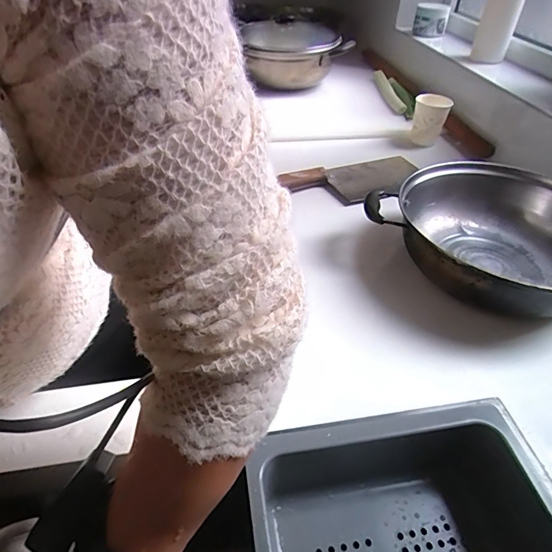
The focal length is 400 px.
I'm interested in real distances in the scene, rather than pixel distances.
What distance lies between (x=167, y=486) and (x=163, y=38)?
0.223 metres

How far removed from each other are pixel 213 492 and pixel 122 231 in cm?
16.1

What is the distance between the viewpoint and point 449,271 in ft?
1.527

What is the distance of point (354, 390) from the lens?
1.831 feet

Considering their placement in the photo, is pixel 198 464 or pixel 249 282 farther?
pixel 198 464

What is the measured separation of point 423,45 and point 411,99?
0.241 meters

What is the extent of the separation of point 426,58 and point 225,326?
1.105 meters

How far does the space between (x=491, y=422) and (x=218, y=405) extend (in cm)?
30.0

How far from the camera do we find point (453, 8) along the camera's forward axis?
3.405ft

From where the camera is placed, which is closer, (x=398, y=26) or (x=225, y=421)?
(x=225, y=421)

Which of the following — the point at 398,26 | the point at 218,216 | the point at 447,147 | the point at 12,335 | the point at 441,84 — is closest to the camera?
the point at 218,216

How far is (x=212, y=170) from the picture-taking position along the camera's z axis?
0.168 m

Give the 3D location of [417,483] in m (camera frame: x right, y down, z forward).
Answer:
(0.147, 0.216, 0.421)

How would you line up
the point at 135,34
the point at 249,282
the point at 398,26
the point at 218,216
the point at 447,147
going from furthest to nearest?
the point at 398,26 > the point at 447,147 > the point at 249,282 > the point at 218,216 > the point at 135,34

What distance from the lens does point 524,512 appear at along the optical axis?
0.351m

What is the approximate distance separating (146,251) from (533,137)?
0.873 metres

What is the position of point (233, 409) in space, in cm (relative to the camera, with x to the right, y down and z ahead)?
(-2.3, 7.0, 21.3)

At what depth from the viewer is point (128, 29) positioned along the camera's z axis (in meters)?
0.130

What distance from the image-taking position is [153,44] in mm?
137

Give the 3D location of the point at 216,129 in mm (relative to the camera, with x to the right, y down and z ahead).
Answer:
(-24, -58, 161)

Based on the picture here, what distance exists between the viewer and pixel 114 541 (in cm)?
25.6

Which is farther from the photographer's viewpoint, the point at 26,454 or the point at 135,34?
the point at 26,454

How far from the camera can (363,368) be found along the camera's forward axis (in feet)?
1.826
